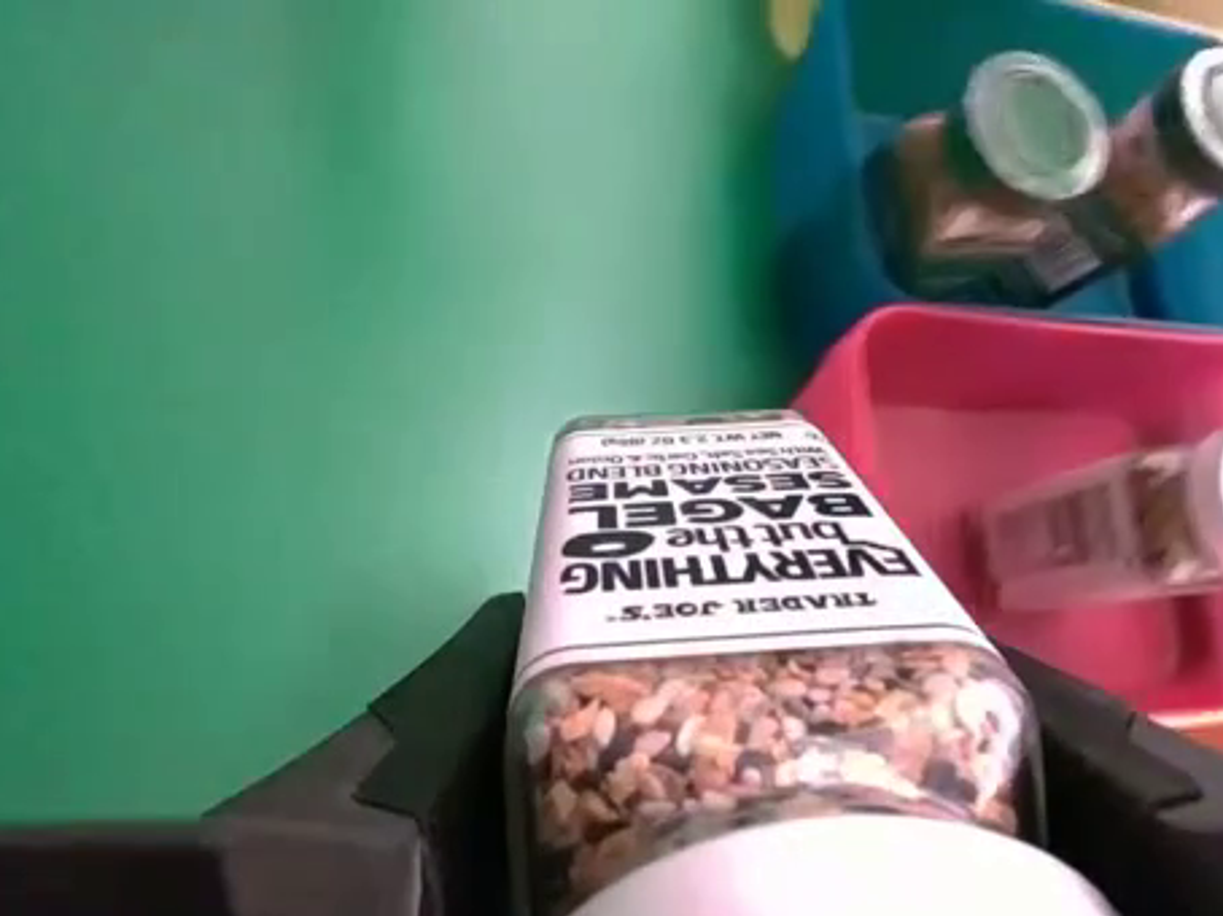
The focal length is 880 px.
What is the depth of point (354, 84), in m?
0.294
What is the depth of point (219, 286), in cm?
26.6
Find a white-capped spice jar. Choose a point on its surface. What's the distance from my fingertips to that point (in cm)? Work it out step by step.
Where the fingertips would meet: at (732, 640), depth ≈ 10.9 cm
White-capped spice jar: at (1183, 521), depth ≈ 24.5 cm
Forward = object depth - fingertip depth = 24.5 - 10.9 = 13.6 cm
Right of the fingertips ≈ 14.1 cm
Down from the fingertips ≈ -1.0 cm
Total distance = √(forward² + right² + down²) = √(13.6² + 14.1² + (-1.0)²) = 19.6 cm
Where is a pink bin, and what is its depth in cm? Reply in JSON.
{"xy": [968, 402], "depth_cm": 33.2}
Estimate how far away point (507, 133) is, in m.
0.308
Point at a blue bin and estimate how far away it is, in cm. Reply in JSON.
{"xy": [895, 49], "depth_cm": 32.3}
